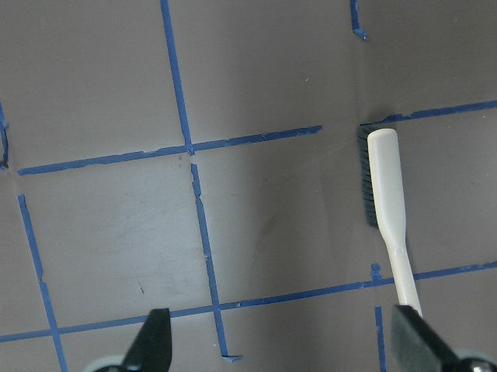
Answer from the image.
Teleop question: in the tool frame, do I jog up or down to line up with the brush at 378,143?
Go up.
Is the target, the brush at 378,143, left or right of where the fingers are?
The brush at 378,143? right.
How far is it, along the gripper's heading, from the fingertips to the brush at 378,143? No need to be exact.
It's 12 in.
